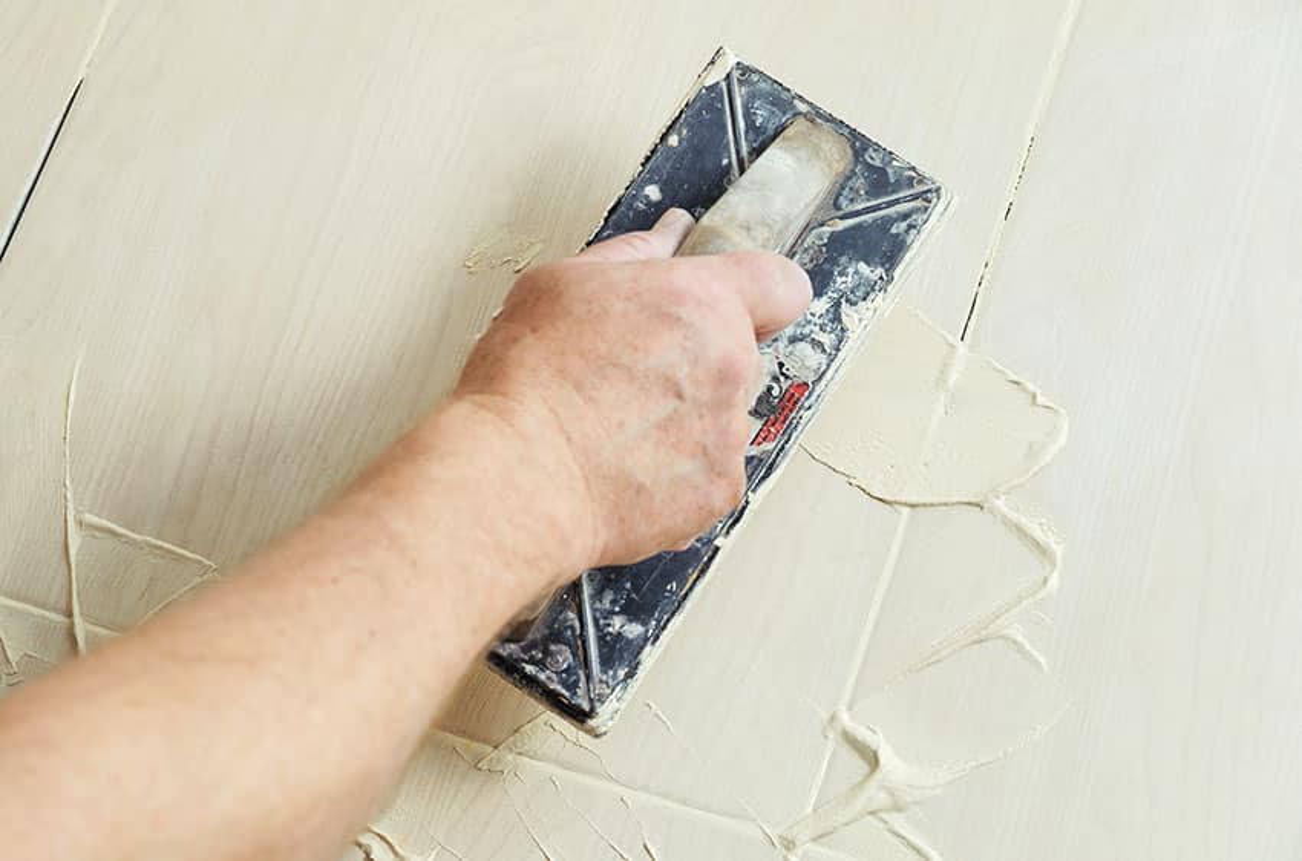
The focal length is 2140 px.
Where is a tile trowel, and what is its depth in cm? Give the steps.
Pixel: (852, 279)
Edges: (581, 725), (829, 114)
Apparent span = sqrt((829 - 581)**2 + (725 - 114)**2) = 659 px
Actual span ~ 24.5 cm
Distance from the camera = focal length * actual span / apparent span = 2140 * 24.5 / 659 = 79.6 cm
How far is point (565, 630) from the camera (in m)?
0.764
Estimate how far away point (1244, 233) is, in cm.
86.7
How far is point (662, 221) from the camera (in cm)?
78.4
